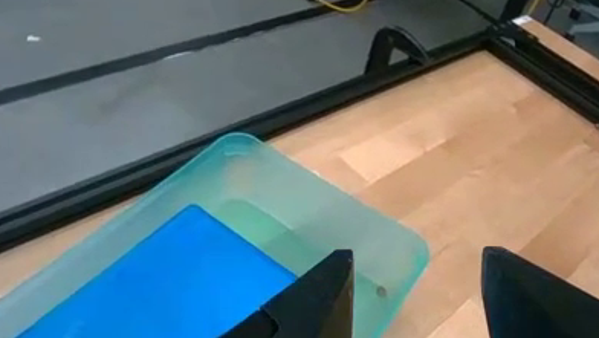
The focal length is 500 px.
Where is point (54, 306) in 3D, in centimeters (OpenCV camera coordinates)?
(-15.1, 8.6, 32.4)

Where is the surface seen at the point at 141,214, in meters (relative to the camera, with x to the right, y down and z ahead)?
(-0.109, 0.032, 0.360)

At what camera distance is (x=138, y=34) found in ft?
7.246

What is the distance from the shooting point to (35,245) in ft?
1.297

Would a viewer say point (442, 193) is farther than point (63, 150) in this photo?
No

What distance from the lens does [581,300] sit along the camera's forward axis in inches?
2.82

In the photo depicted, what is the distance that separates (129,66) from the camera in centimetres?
203.5

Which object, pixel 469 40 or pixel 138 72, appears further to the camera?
pixel 138 72

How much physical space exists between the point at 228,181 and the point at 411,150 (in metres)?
0.209

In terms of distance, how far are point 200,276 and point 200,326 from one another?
0.038 metres

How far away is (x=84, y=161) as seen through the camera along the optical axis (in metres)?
1.665

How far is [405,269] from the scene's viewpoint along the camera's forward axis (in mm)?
379

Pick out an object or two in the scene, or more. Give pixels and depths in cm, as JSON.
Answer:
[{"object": "green tray", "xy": [387, 233], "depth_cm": 38.2}, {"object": "blue jewel case", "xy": [158, 292], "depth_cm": 34.1}]

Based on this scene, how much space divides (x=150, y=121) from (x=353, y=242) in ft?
5.053

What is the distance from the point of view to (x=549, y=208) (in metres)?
0.496

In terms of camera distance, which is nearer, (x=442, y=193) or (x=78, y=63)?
(x=442, y=193)

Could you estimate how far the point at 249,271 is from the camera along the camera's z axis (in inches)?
14.26

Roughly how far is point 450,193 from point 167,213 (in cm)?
27.2
